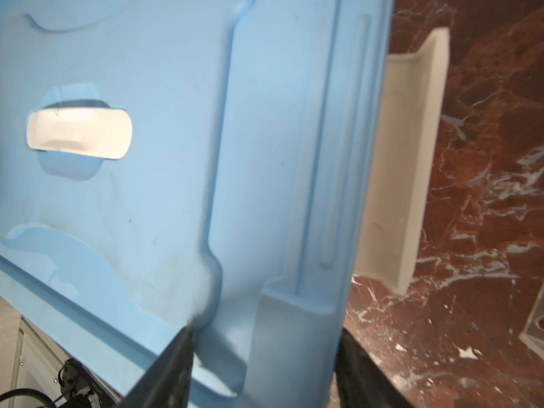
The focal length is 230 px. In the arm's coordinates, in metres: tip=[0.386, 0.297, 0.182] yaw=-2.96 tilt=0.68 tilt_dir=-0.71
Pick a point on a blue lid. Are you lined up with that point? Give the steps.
Blue lid: pixel (208, 228)
Spot straight below the gripper: (257, 337)
Offset right in the picture: about -0.016 m
Offset up in the picture: about 0.042 m
Picture right, in the arm's axes = (cos(yaw), sin(yaw)) = (cos(-2.96), sin(-2.96)) = (-0.984, -0.181)
Picture up, in the arm's axes = (-sin(yaw), cos(yaw)) = (0.181, -0.984)
Move = offset right * picture right + offset up * picture up = -0.016 * (-0.984, -0.181) + 0.042 * (0.181, -0.984) = (0.023, -0.038) m
New position = tip + move = (0.386, 0.297) + (0.023, -0.038) = (0.409, 0.259) m
Distance to move = sqrt(0.023^2 + (-0.038)^2) = 0.044 m
Lined up (within 0.02 m)? 0.044 >= 0.02, so no
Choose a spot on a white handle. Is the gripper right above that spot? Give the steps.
White handle: pixel (81, 131)
Spot straight below the gripper: (257, 337)
Offset right in the picture: about -0.102 m
Offset up in the picture: about 0.091 m
Picture right, in the arm's axes = (cos(yaw), sin(yaw)) = (cos(-2.96), sin(-2.96)) = (-0.984, -0.181)
Picture up, in the arm's axes = (-sin(yaw), cos(yaw)) = (0.181, -0.984)
Move = offset right * picture right + offset up * picture up = -0.102 * (-0.984, -0.181) + 0.091 * (0.181, -0.984) = (0.117, -0.071) m
New position = tip + move = (0.386, 0.297) + (0.117, -0.071) = (0.503, 0.226) m
Distance to move = sqrt(0.117^2 + (-0.071)^2) = 0.137 m
Lined up (within 0.02 m)? 0.137 >= 0.02, so no
